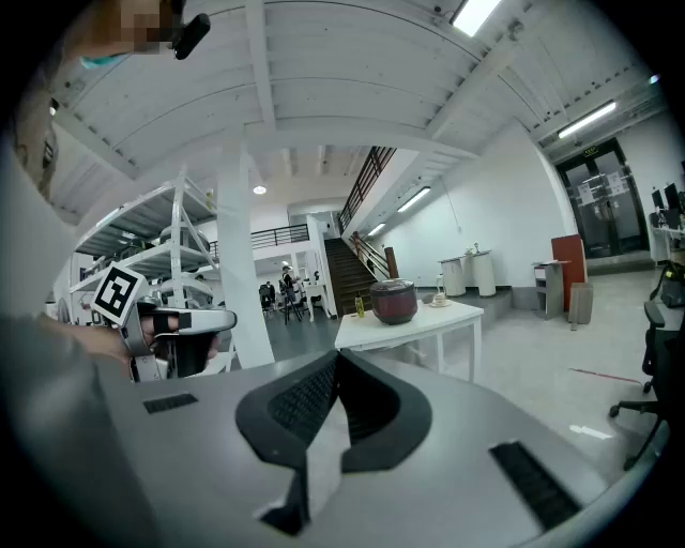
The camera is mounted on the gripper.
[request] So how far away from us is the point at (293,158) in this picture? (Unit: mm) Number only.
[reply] 6112
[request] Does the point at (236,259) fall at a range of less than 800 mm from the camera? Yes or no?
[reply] no
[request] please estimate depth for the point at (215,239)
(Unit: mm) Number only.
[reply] 6299
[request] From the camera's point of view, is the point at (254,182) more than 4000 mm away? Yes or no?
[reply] yes
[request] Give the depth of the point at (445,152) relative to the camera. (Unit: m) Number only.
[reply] 2.181
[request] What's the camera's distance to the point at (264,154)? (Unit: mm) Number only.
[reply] 5315
